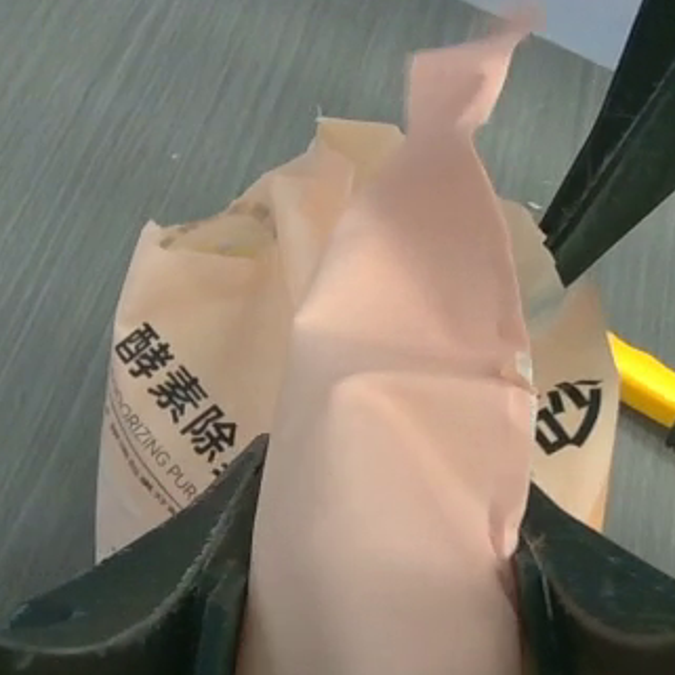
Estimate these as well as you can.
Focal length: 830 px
Query: Is the handle farther from the right or left edge of the photo?
Options: right | left
Result: left
Query: If only the handle can be moved, which way, right or left, should it go in the camera image to line up with the gripper?
Options: left | right
Result: left
